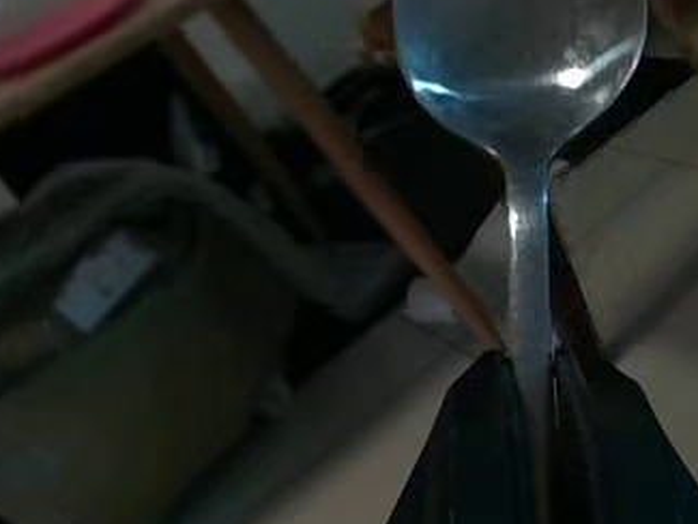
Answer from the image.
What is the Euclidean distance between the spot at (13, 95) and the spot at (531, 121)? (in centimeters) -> 82.6 cm
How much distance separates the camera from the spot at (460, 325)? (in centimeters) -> 134.8 cm
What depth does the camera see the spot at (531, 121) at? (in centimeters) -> 12.4 cm
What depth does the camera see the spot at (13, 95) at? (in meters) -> 0.863 m
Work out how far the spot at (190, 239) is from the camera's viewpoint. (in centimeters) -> 119.8 cm
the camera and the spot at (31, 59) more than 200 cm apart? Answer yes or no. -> No
